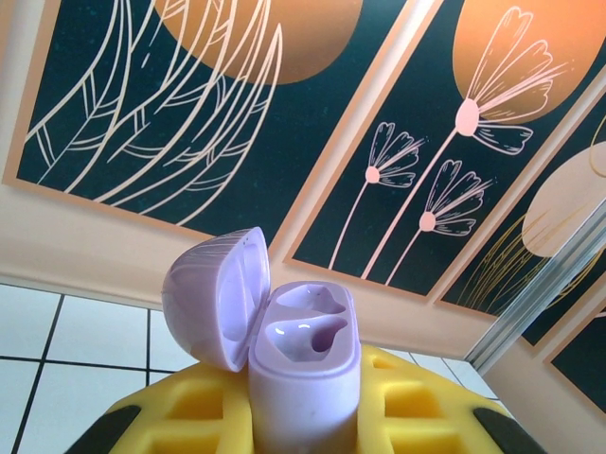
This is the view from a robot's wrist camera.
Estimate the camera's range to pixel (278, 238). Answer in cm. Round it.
54 cm.

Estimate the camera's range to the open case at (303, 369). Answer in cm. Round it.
6 cm.

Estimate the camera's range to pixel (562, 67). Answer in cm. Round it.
54 cm.

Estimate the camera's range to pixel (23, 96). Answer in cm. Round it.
36 cm.

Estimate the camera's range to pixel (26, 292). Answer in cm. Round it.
42 cm.

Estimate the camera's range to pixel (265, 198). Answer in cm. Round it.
50 cm.

